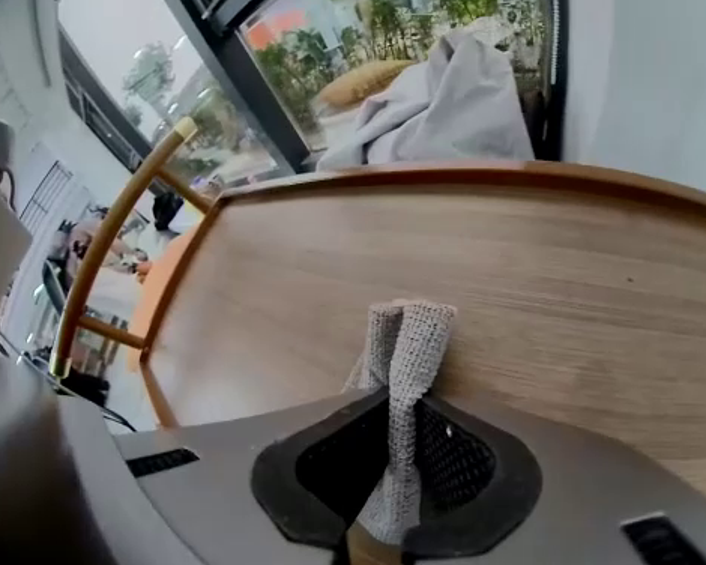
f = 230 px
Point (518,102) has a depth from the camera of 0.185 m.
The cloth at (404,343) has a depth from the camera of 0.098 m.
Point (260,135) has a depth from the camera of 0.768 m.
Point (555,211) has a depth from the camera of 0.099 m.
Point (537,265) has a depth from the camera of 0.094 m.
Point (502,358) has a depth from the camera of 0.087 m.
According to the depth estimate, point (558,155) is 0.296 m from the camera.
